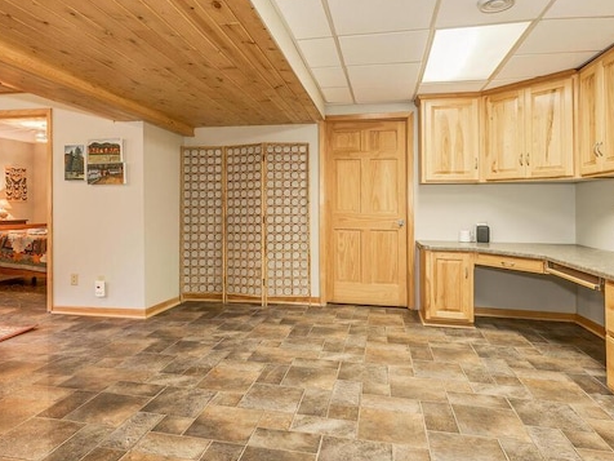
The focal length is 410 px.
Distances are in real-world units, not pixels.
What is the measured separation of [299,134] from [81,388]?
3468mm

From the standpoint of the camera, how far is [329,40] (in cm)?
287

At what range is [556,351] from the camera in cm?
348

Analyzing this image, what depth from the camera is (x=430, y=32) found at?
2.74m

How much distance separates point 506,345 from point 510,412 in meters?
1.30

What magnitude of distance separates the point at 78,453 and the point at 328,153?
151 inches

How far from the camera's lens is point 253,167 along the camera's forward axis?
5.03 metres

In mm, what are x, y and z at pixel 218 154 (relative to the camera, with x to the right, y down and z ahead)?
(-1141, -984, 5123)

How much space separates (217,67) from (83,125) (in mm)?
2345

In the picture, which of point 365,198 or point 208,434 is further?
point 365,198

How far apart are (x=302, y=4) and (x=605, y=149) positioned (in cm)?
251

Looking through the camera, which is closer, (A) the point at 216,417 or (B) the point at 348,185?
(A) the point at 216,417

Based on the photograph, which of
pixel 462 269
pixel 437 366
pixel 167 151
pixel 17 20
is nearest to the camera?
pixel 17 20

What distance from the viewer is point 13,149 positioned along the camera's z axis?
8343 millimetres

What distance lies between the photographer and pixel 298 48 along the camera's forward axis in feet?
9.91

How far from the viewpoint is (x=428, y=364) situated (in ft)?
10.3

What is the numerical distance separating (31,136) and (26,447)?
8127 mm

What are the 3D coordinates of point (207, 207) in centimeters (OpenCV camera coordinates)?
(-129, -31, 514)

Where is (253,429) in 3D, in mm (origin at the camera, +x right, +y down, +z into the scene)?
(-291, 1058, 2212)

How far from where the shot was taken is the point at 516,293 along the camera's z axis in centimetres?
453

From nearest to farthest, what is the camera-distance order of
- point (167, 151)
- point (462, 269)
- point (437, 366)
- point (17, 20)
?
point (17, 20)
point (437, 366)
point (462, 269)
point (167, 151)

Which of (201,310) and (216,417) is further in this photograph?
(201,310)

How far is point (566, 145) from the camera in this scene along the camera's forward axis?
3614 millimetres
